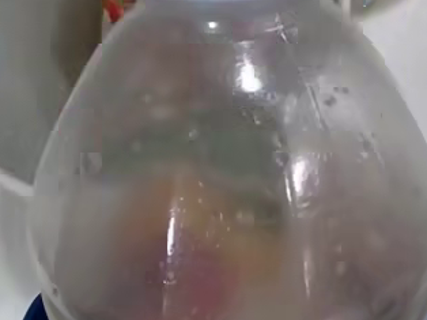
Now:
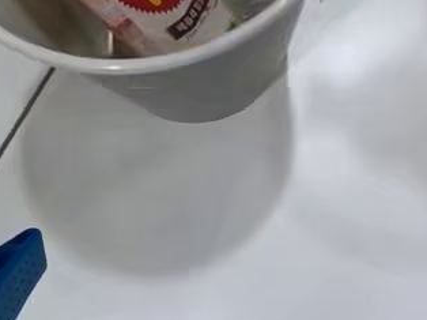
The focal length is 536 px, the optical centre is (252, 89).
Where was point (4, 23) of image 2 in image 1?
out of view
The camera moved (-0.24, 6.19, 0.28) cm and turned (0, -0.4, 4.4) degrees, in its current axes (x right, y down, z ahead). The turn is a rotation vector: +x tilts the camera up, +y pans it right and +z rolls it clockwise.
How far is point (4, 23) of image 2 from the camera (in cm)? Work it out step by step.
Same point in image 1: out of view, so can't triangulate
Depth by eye ≈ 24.4 cm
